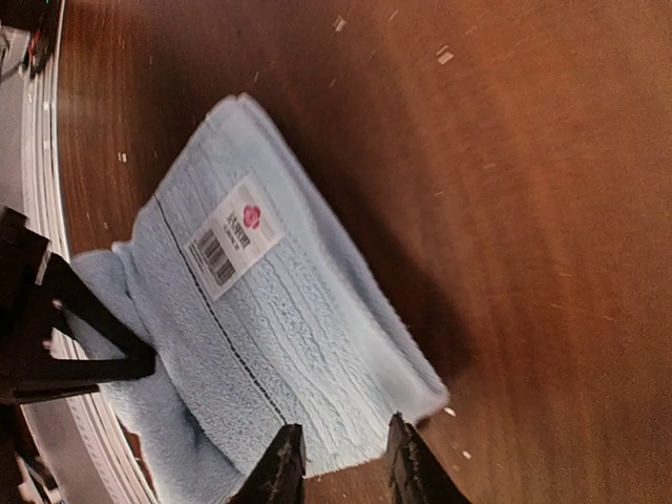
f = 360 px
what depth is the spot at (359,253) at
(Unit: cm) 13.2
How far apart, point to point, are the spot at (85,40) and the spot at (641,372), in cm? 44.5
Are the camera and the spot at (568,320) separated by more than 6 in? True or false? False
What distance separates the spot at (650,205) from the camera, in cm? 8.6
